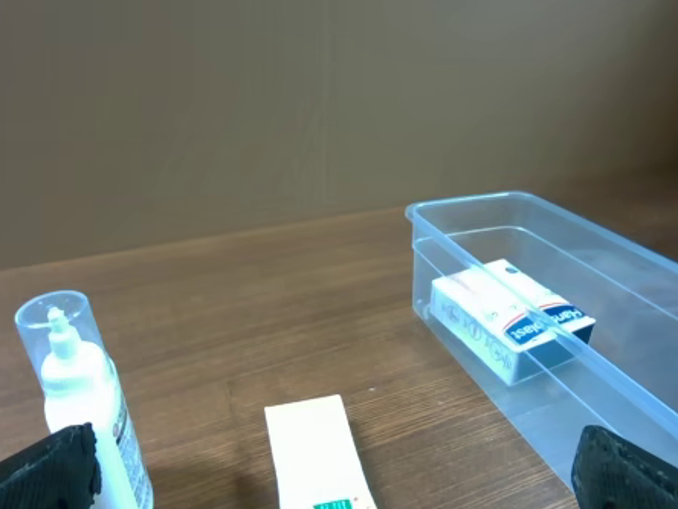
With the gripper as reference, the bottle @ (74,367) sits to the left.
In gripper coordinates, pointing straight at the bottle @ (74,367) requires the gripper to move down.
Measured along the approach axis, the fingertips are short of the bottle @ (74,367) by 4.1 in.
